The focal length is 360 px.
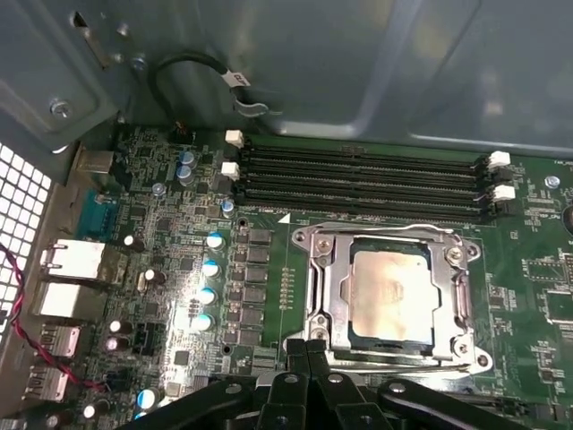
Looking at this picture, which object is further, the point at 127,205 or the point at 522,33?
the point at 127,205

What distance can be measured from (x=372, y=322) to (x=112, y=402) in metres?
0.13

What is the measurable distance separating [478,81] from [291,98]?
90 mm

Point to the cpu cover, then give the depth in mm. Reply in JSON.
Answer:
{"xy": [327, 296], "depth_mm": 177}

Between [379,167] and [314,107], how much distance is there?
51 millimetres

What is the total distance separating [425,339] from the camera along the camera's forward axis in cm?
17.0

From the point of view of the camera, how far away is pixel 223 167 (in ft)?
0.61

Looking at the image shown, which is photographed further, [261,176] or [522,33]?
[261,176]

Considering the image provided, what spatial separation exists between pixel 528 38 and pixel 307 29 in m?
0.09

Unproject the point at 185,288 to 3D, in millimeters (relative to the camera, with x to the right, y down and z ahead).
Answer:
(-51, 36, 183)

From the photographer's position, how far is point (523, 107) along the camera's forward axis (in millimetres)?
176

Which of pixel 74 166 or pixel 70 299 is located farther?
pixel 74 166

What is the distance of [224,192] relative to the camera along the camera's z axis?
183 mm

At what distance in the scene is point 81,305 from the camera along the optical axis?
158 millimetres

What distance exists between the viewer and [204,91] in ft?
0.60

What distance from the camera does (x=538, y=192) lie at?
0.673ft

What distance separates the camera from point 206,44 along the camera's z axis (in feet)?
0.52

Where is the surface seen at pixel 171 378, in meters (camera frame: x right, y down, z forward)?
(-0.054, 0.076, 0.169)
